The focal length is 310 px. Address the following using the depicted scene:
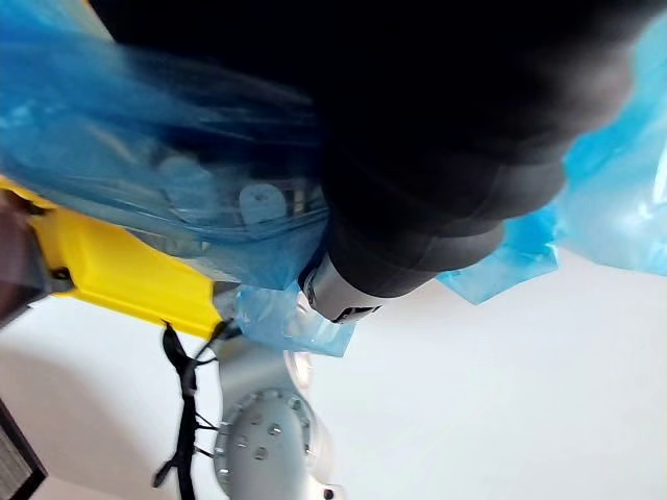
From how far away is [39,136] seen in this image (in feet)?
0.377

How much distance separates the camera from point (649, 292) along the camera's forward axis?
0.327 m

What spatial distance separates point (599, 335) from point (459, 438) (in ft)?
0.805

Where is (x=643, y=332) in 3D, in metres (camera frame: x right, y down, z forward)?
(0.337, 0.080, 0.350)

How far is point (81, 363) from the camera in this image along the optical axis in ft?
1.852

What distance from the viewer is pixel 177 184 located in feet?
0.369

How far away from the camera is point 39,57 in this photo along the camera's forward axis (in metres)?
0.101

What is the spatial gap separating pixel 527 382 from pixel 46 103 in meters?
0.503

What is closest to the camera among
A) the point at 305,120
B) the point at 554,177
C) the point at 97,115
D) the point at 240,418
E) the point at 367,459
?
the point at 554,177

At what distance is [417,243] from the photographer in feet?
0.254

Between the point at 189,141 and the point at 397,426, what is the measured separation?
19.90 inches

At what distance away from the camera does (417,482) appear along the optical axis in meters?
0.540

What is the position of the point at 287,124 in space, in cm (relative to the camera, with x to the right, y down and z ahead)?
(-1.6, -3.9, 8.9)

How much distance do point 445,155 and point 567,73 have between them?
0.066 ft

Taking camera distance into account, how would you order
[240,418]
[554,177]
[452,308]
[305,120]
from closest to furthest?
[554,177] → [305,120] → [240,418] → [452,308]

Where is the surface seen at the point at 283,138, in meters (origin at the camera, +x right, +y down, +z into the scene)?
(-0.017, -0.037, 0.094)

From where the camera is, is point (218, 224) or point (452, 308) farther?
point (452, 308)

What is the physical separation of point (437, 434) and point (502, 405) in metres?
0.111

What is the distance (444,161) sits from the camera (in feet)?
0.194

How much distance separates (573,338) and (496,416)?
15.8cm

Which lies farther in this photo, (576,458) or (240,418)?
(576,458)

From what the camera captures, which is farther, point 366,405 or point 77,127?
point 366,405

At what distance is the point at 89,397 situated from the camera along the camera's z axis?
61.0 cm
